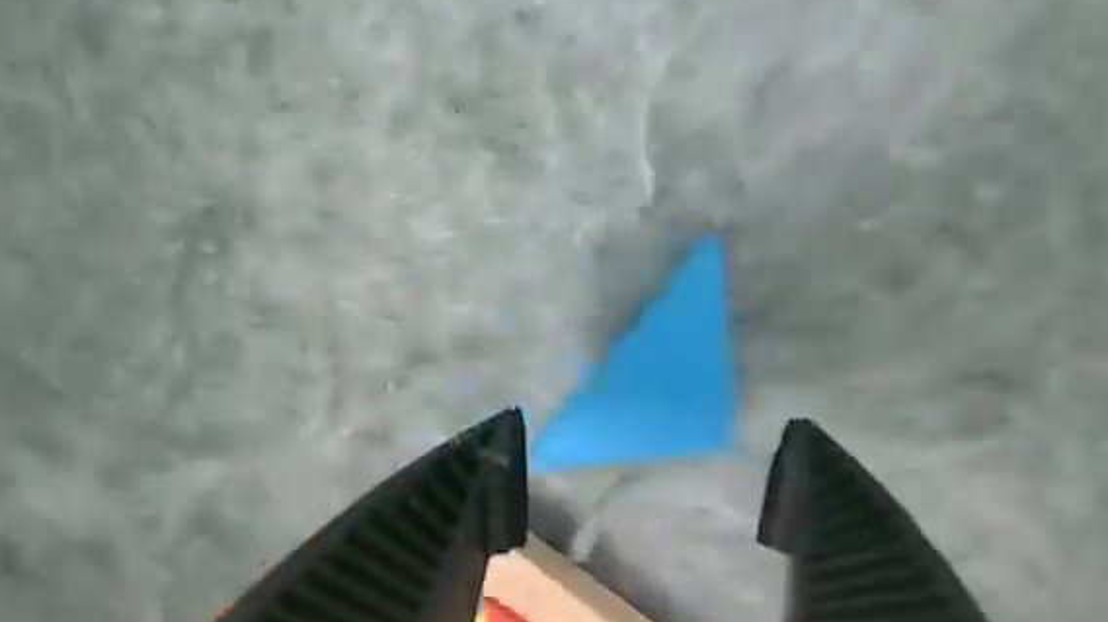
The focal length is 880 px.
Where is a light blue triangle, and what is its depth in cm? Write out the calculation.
Location: (660, 381)
Endpoints: (611, 342), (731, 444)
Size in the image = sqrt((731 - 611)^2 + (444 - 342)^2) = 157 px
Real size ≈ 2.8 cm
Distance from the camera = focal length * real size / size in the image = 880 * 2.8 / 157 = 15.7 cm
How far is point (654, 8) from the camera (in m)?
0.144
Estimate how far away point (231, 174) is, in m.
0.153
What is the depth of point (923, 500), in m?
0.160
